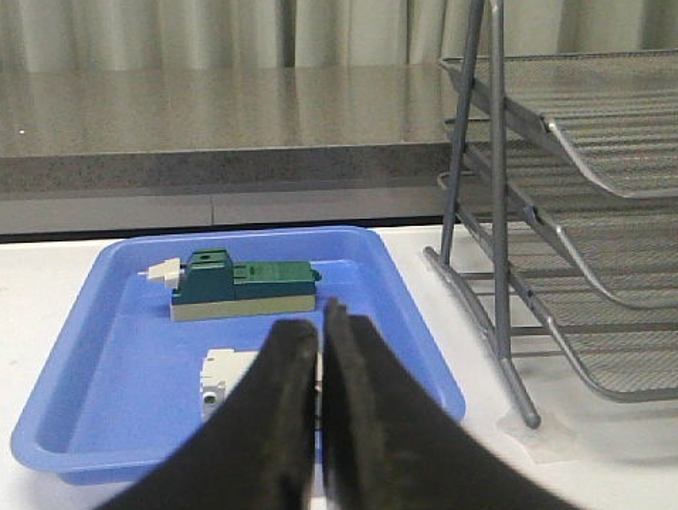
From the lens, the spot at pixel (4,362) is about 53.1 centimeters away.
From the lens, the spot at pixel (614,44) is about 130.9 centimeters away.
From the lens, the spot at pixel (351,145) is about 73.9 centimeters away.
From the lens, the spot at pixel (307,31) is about 122.2 centimeters away.
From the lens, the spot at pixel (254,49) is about 123.8 centimeters away.
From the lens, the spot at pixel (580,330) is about 53.1 centimeters away.
